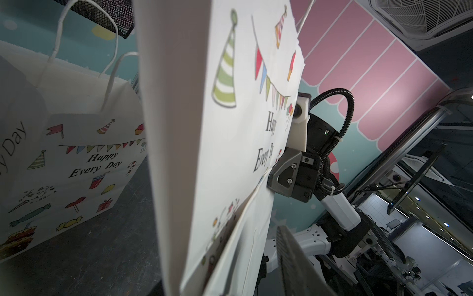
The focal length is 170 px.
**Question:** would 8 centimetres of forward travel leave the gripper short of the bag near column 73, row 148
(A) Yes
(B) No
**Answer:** (A) Yes

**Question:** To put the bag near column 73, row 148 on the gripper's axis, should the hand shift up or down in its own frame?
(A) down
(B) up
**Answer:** (A) down

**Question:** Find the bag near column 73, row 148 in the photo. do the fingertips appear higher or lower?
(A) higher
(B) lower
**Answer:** (B) lower

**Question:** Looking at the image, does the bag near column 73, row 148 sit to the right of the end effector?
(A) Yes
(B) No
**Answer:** (B) No

